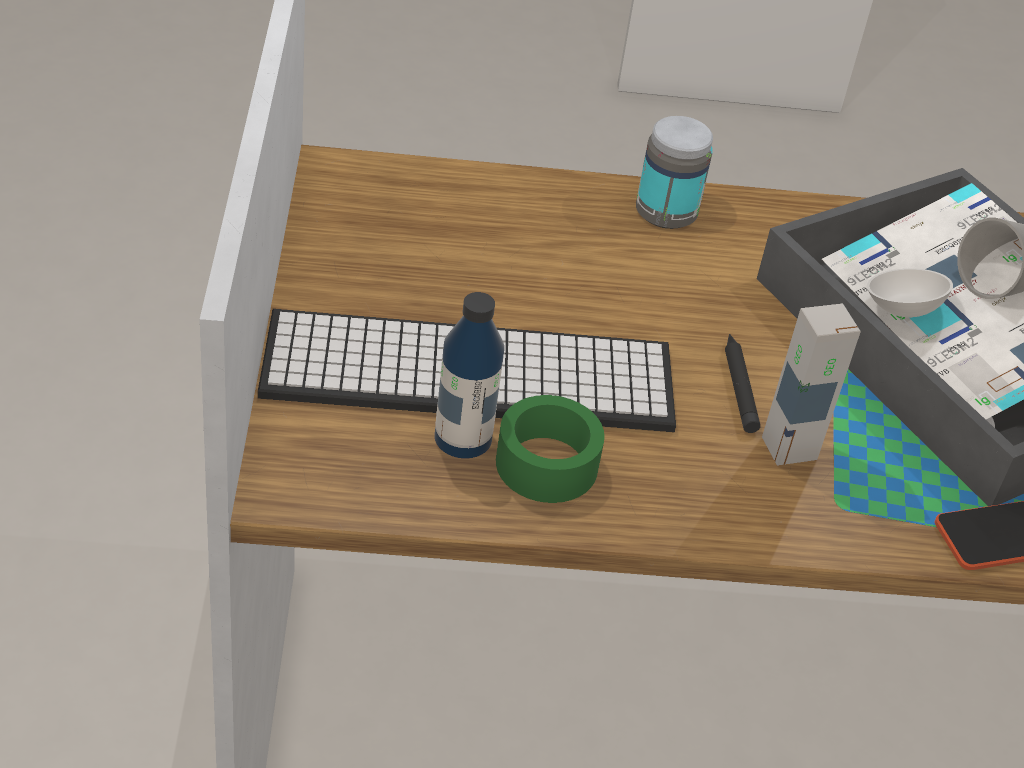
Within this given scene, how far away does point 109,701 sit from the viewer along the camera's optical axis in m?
2.355

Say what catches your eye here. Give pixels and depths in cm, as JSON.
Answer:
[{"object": "bottle", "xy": [470, 380], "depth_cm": 155.4}]

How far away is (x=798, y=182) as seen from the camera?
137.46 inches

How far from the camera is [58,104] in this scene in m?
3.414

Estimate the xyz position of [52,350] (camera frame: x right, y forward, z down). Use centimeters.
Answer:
(-81.9, 287.3, -6.0)

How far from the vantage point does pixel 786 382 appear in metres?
1.622

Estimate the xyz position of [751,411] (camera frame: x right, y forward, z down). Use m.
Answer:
(0.252, 1.696, 0.029)

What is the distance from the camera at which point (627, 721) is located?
2425mm

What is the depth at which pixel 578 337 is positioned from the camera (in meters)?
1.755

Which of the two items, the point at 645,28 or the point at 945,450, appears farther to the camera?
the point at 645,28

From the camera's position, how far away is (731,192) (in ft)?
6.593

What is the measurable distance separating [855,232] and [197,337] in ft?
4.665

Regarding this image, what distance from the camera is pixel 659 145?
6.144ft

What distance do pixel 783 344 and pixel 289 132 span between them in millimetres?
604

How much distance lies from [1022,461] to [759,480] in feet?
0.861

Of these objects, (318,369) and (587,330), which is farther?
(587,330)

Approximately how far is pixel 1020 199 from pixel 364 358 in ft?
7.434

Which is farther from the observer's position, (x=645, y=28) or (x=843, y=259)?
(x=645, y=28)
